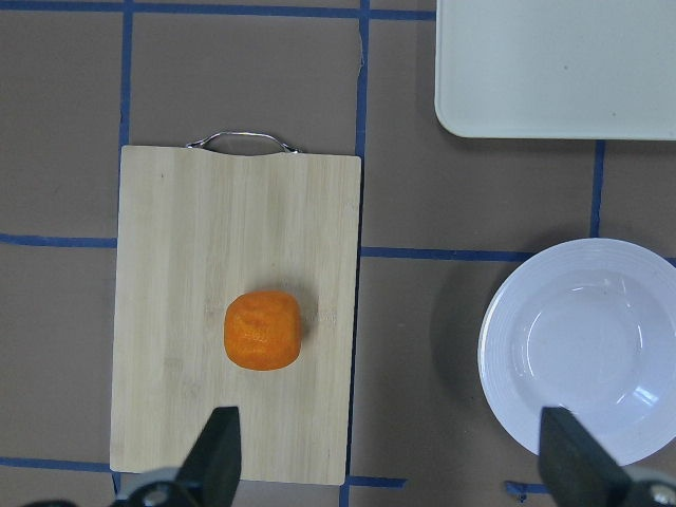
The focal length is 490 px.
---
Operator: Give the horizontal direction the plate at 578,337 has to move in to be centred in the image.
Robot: left
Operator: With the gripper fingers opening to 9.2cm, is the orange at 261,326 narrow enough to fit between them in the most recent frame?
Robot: yes
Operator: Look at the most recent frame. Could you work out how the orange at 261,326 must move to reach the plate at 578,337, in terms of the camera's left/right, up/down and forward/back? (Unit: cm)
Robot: right by 31.2cm, down by 2.0cm, forward by 5.9cm
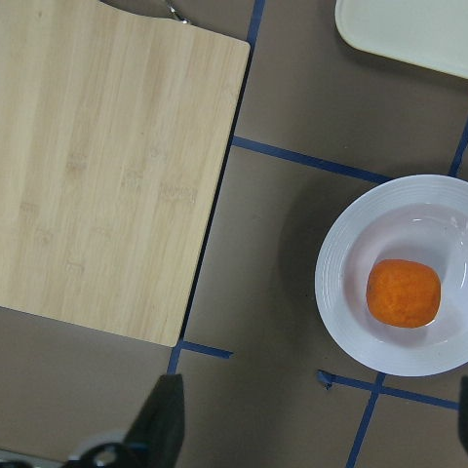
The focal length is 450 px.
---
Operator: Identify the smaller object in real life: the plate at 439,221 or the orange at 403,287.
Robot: the orange
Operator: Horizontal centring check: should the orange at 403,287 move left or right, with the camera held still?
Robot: left
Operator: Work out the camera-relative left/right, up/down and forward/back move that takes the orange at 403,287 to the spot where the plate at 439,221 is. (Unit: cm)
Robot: right by 4.7cm, up by 6.6cm, forward by 3.2cm
